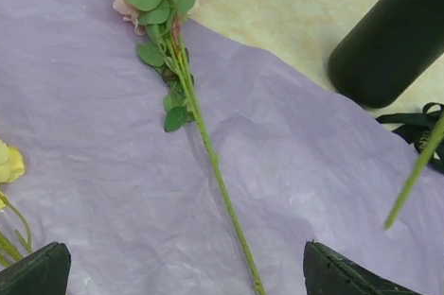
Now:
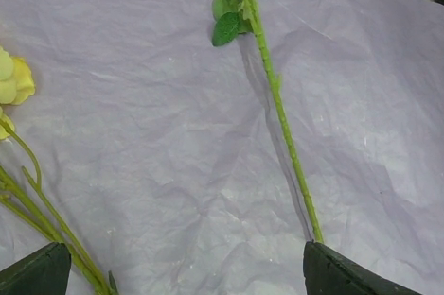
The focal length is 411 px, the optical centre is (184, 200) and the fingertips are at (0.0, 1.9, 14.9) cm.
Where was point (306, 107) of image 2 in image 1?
[241, 176]
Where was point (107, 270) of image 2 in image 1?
out of view
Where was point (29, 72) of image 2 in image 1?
[21, 157]
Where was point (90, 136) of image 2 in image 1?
[68, 205]
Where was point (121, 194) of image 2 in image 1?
[94, 250]
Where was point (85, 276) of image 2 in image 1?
out of view
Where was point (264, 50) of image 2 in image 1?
[205, 134]
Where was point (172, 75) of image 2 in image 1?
[133, 155]
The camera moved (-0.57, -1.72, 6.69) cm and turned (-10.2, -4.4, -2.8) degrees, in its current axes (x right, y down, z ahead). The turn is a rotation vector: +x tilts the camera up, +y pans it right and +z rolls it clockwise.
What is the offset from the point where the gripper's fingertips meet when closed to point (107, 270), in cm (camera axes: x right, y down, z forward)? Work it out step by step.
In image 1: out of view, so can't triangulate
Depth by eye ≈ 24.3 cm
Right of the camera = (x - centre x) * depth / focal length = (107 - 184) * 24.3 / 411 = -4.6 cm
Down from the camera = (y - centre y) * depth / focal length = (270 - 200) * 24.3 / 411 = 4.1 cm
From the fingertips = (right, down, depth) - fingertips = (-4.6, 4.1, 24.3) - (0.0, 1.9, 14.9) = (-4.6, 2.2, 9.4) cm
Between the fingers? no
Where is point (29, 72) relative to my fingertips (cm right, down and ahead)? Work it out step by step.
In image 1: (21, 157)
Lens distortion: small
With the camera's turn undone = (21, 157) rotated by (10.2, 4.4, 2.8) degrees = (55, 76)
Parallax in x = 55 - 29 = 26 px
Pixels from centre = 55 - 184 = -129 px
Depth = (focal length * move right - pixels from centre * move ahead) / parallax = (411 * (-0.57) - (-129) * 6.69) / 26 = (-234.27 - (-863.01)) / 26 = 628.74 / 26 = 24.2 cm
Right of the camera = (x - centre x) * depth / focal length = (29 - 184) * 24.2 / 411 = -9.1 cm
Down from the camera = (y - centre y) * depth / focal length = (72 - 200) * 24.2 / 411 = -7.5 cm
From the fingertips = (right, down, depth) - fingertips = (-9.1, -7.5, 24.2) - (0.0, 1.9, 14.9) = (-9.1, -9.4, 9.3) cm
Between the fingers? no
